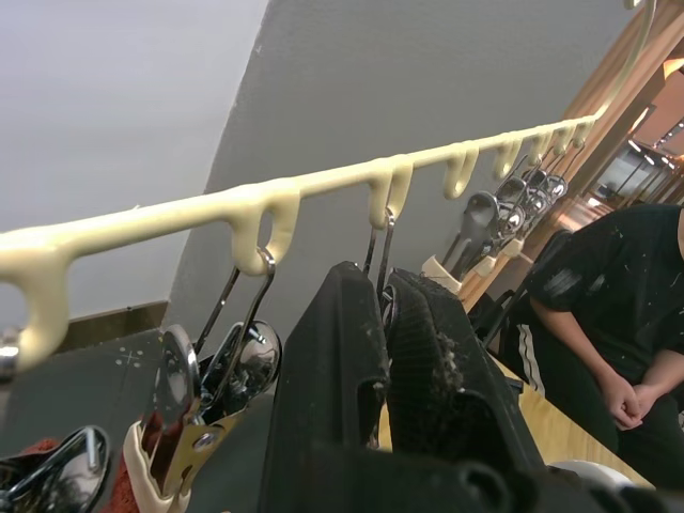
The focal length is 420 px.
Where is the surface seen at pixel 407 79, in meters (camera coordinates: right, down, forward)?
(0.105, -0.278, 0.653)

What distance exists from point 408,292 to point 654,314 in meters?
1.088

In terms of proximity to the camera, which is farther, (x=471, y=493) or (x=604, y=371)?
(x=604, y=371)

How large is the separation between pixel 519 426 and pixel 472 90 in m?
0.595

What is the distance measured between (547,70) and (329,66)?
1.268 ft

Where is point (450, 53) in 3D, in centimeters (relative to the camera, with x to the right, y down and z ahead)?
(15.6, -28.8, 59.0)

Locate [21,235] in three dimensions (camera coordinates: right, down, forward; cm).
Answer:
(-5.4, -0.4, 7.1)

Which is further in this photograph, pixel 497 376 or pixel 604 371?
pixel 604 371

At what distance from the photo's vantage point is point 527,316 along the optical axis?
103.3 cm

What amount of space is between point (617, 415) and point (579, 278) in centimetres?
30.8

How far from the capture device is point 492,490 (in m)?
0.054

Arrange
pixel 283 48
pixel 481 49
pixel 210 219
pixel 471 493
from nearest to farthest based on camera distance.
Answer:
pixel 471 493 < pixel 210 219 < pixel 481 49 < pixel 283 48

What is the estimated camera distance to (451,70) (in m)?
0.595

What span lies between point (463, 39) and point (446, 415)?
615mm

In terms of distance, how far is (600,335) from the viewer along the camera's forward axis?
0.971m

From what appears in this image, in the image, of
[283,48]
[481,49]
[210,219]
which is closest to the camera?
[210,219]

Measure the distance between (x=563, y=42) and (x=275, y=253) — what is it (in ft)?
1.735

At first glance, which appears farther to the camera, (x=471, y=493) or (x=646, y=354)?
(x=646, y=354)

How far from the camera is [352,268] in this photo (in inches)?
3.60

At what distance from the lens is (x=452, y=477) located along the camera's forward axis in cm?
5.4

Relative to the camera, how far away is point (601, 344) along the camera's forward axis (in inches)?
38.21

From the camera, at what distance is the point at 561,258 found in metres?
0.983

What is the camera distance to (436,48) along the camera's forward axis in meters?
0.600
